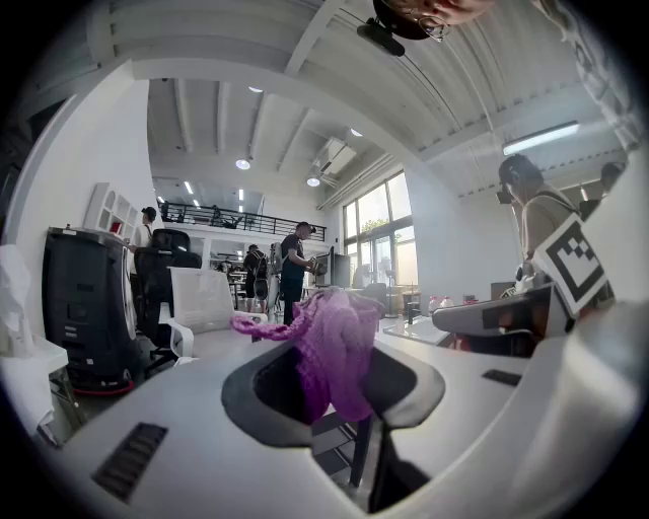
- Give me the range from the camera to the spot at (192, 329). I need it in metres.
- 0.73 m
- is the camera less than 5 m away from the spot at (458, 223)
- yes
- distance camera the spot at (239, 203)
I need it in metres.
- 6.36 m
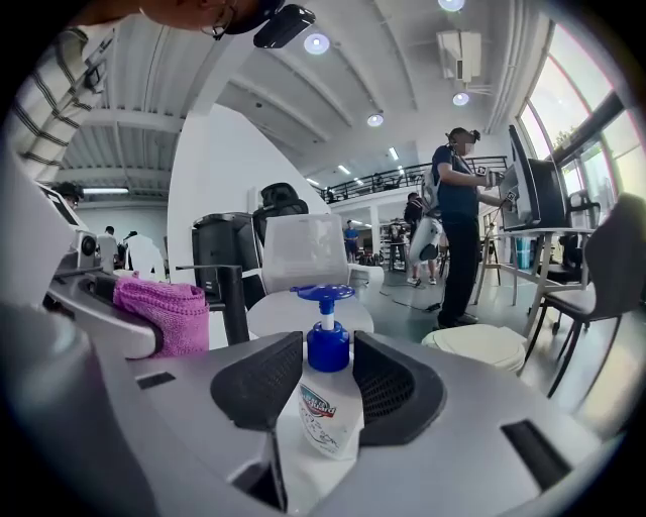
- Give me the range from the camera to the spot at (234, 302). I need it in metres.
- 0.22 m
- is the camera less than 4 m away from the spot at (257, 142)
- yes
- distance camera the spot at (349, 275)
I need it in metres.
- 0.81 m
